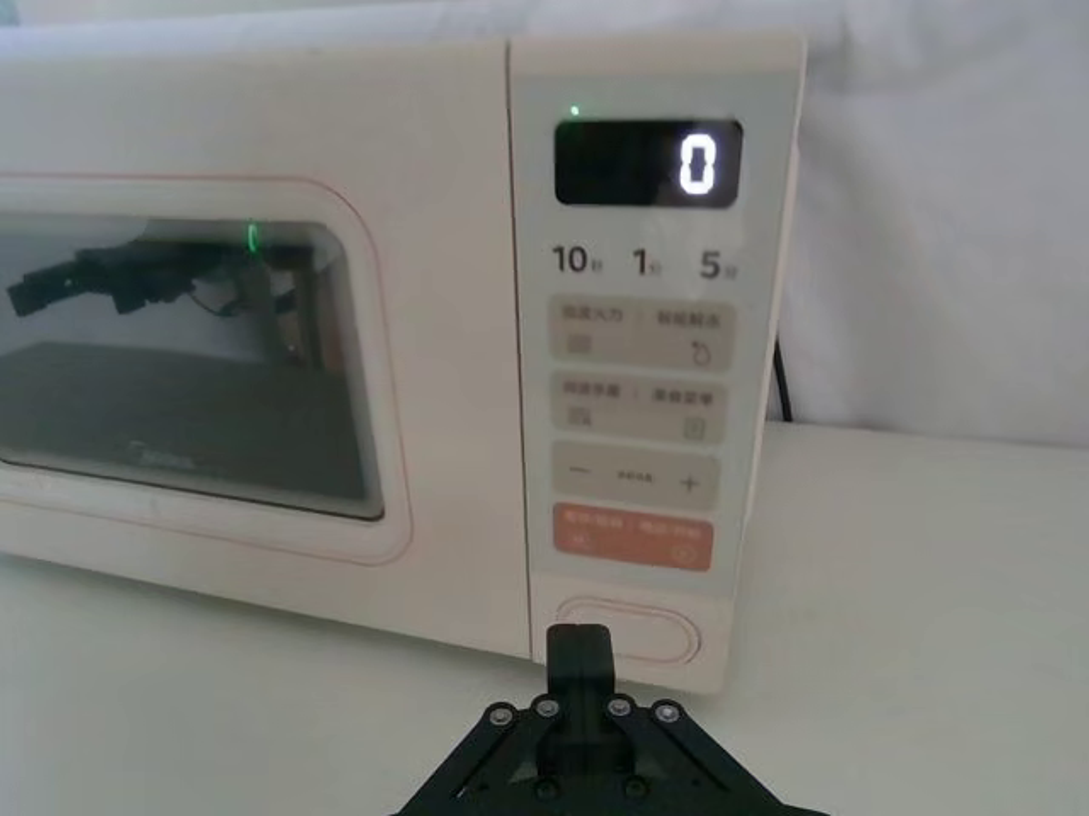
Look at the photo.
Query: Estimate the display at x=649, y=162's real width, not how big it looks in the image. (in mm) Reply in plain English.
Result: That'd be about 22 mm.
Query: Say which is nearer to the lens: the button at x=599, y=471 or the display at x=649, y=162. Reply in plain English.
Result: the display
Query: Need to know how long the display at x=649, y=162 is before moving on. (in mm) Reply in plain English.
Result: My estimate is 51 mm.
Query: The button at x=599, y=471 length? (in mm) Reply in plain English.
Result: That's around 56 mm.
